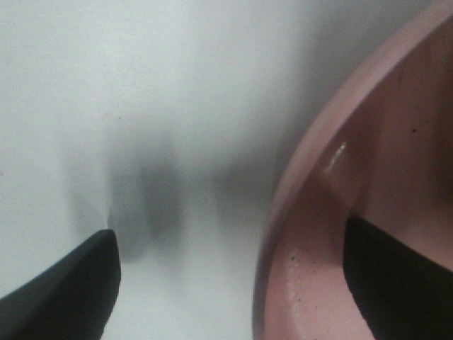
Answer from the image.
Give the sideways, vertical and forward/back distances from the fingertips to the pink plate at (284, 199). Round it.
right by 2 centimetres; up by 2 centimetres; back by 0 centimetres
